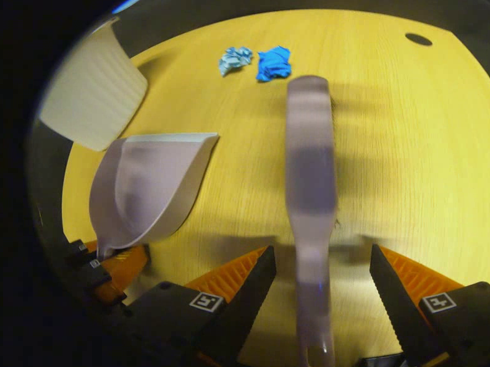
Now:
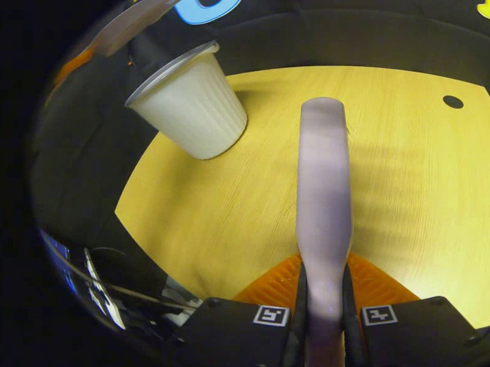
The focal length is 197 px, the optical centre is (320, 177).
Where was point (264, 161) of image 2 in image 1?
hidden
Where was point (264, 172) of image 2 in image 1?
hidden
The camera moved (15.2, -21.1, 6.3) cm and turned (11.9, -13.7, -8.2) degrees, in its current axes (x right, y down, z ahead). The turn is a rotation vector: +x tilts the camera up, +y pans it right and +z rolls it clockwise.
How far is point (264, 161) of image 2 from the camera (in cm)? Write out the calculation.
Same point in image 1: hidden, so can't triangulate
Depth ≈ 32.9 cm
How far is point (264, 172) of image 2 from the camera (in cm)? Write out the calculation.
Same point in image 1: hidden, so can't triangulate
Depth ≈ 32.0 cm
